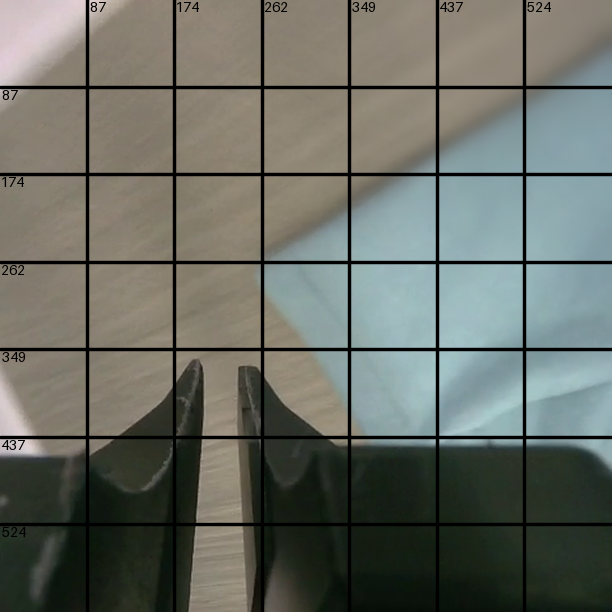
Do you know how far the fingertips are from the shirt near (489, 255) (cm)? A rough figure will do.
14 centimetres.
